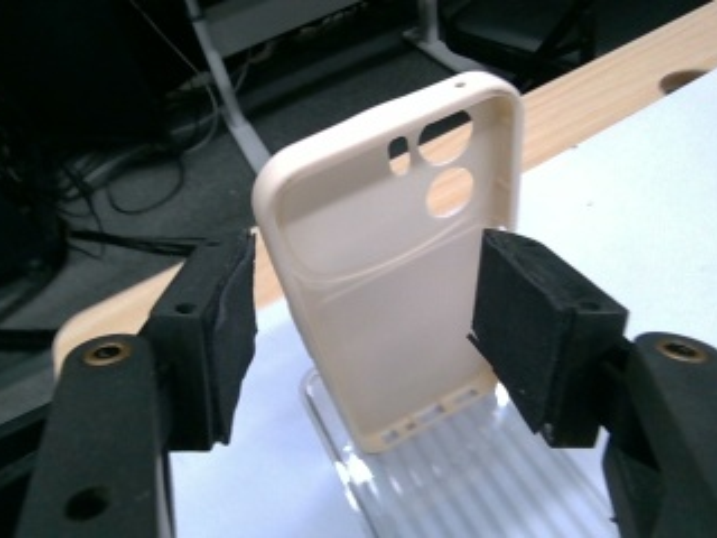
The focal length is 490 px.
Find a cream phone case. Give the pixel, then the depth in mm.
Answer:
(388, 279), 172 mm

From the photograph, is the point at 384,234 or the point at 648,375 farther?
the point at 384,234

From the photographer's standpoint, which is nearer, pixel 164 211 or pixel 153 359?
pixel 153 359

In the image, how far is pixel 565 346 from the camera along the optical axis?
3.14 inches

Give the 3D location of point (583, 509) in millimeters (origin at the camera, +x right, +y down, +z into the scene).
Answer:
(96, 103, 212)

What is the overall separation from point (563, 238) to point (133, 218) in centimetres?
135.2

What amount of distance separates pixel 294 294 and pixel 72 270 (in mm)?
1385

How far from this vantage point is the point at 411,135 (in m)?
0.14

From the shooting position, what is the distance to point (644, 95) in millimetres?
418

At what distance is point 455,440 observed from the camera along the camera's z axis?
0.24 metres

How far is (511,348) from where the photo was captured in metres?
0.10

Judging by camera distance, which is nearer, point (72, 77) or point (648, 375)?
point (648, 375)

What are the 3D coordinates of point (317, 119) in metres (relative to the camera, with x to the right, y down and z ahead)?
(-0.135, -0.480, 1.562)

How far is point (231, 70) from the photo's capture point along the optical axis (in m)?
1.63

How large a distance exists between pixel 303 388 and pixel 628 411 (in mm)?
211

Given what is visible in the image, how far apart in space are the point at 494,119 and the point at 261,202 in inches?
2.89

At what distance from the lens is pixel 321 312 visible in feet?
0.55

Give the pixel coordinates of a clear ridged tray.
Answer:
(467, 480)

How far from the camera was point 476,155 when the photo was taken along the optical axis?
156 mm
